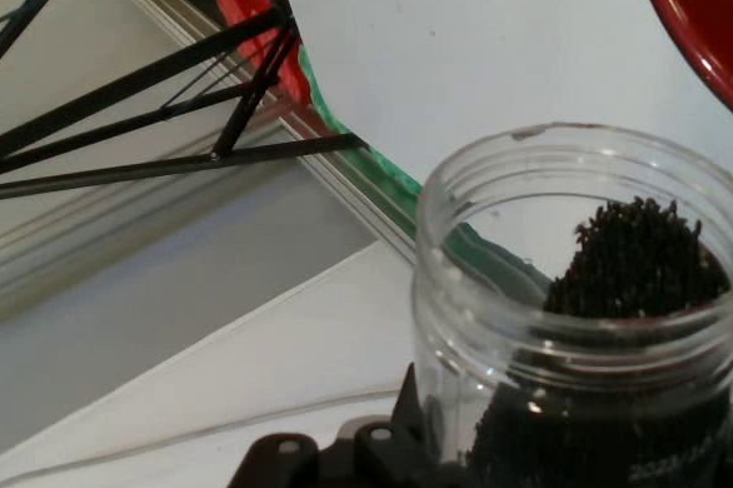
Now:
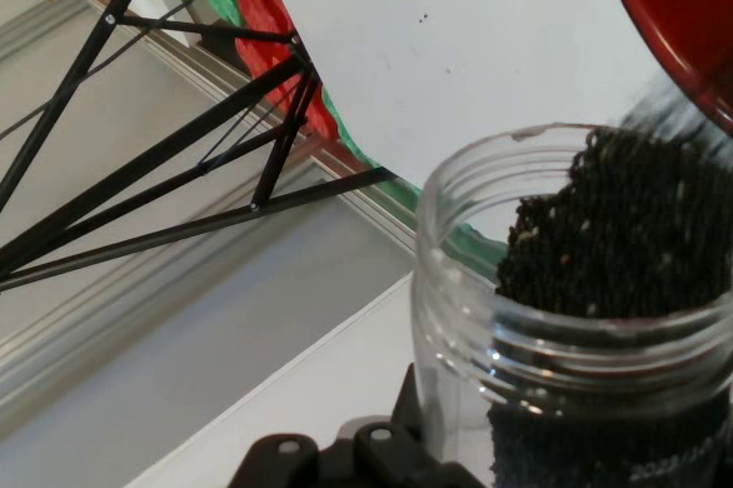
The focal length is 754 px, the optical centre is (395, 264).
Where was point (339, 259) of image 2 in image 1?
[294, 224]
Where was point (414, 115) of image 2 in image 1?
[392, 82]
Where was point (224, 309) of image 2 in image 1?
[169, 261]
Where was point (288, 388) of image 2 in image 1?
[227, 348]
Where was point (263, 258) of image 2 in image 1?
[215, 213]
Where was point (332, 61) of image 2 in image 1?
[313, 17]
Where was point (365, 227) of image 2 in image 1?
[325, 194]
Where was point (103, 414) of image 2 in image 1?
[30, 354]
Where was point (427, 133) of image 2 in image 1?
[403, 102]
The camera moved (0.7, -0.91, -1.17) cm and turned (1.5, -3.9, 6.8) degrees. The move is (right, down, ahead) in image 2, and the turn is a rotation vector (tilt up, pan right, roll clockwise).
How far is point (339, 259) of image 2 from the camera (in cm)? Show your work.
Match in image 1: (294, 224)
Lens distortion: small
Corrected for the turn = (294, 224) rotated by (-1.5, 3.9, -6.8) degrees = (343, 253)
Disparity in y = 253 - 259 = -6 px, too small to triangulate
Depth: about 102.7 cm
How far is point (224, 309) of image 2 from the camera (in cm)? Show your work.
Match in image 1: (169, 261)
Lens distortion: small
Corrected for the turn = (169, 261) rotated by (-1.5, 3.9, -6.8) degrees = (226, 304)
Disparity in y = 304 - 309 = -5 px, too small to triangulate
Depth: about 103.0 cm
